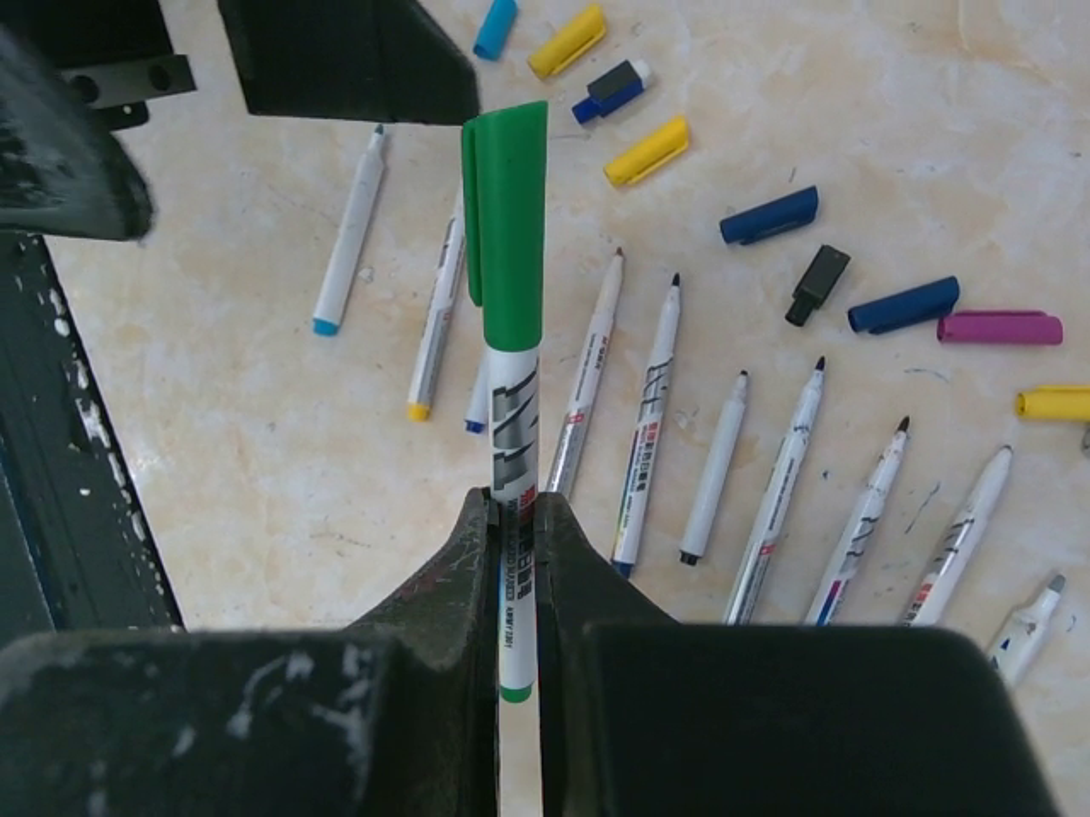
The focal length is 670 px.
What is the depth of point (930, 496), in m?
0.268
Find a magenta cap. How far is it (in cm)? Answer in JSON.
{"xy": [1027, 327], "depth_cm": 25.9}
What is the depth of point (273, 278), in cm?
34.7
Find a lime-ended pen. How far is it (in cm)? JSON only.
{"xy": [504, 140], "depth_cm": 10.4}
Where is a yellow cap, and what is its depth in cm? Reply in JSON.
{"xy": [641, 160], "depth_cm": 30.2}
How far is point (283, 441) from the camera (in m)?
0.334
